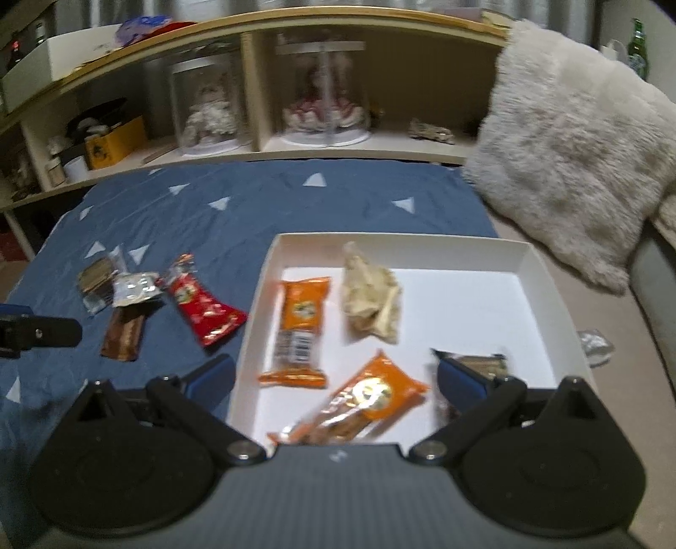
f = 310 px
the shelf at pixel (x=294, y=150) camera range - 56.5 cm.
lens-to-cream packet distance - 29.8 cm.
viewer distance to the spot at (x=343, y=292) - 32.2 cm.
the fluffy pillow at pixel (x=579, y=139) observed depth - 30.2 cm.
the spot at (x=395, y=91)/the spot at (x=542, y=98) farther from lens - The spot at (x=395, y=91).
